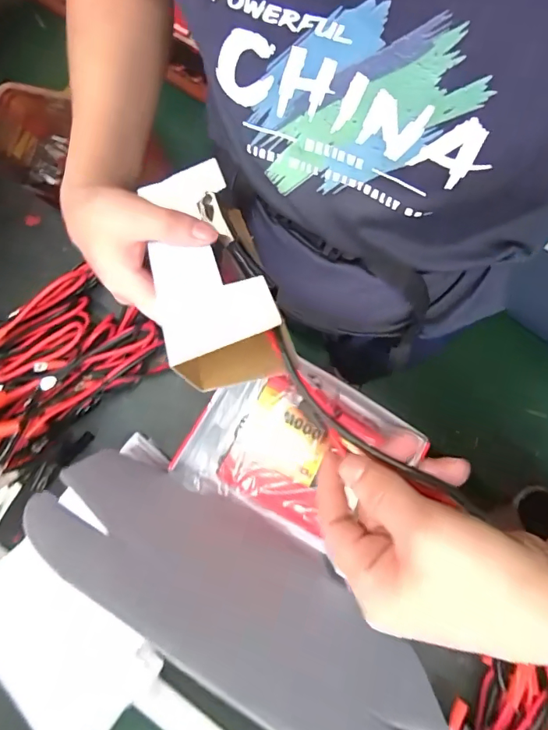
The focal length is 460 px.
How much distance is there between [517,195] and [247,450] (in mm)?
427

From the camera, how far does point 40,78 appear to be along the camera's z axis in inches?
57.26

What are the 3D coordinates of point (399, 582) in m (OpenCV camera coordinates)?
(0.060, 0.100, 0.240)

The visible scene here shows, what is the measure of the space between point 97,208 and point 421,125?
0.231 meters

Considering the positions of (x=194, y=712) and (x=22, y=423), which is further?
(x=194, y=712)

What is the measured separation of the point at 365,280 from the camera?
1.273ft

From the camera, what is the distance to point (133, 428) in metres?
0.680

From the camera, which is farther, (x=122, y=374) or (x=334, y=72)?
(x=122, y=374)

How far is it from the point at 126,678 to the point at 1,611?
0.154 meters

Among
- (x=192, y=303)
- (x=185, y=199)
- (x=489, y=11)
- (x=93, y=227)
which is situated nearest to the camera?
(x=489, y=11)

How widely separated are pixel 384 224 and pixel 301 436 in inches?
13.50

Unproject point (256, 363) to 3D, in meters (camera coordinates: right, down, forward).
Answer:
(-0.011, -0.004, 0.318)

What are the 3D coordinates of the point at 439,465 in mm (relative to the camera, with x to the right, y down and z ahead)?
(96, 54, 279)

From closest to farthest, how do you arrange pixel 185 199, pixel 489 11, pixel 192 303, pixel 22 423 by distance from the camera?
pixel 489 11 < pixel 192 303 < pixel 185 199 < pixel 22 423

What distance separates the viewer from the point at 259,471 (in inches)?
23.54

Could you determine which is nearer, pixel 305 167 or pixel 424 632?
pixel 424 632

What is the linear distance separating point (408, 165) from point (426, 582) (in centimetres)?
22.6

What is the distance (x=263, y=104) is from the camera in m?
0.276

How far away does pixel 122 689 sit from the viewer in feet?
1.870

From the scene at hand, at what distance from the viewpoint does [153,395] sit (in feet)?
2.245

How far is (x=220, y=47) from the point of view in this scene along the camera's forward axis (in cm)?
24.8

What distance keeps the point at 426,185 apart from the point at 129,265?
21.3 centimetres

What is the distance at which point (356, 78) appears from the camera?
0.759ft
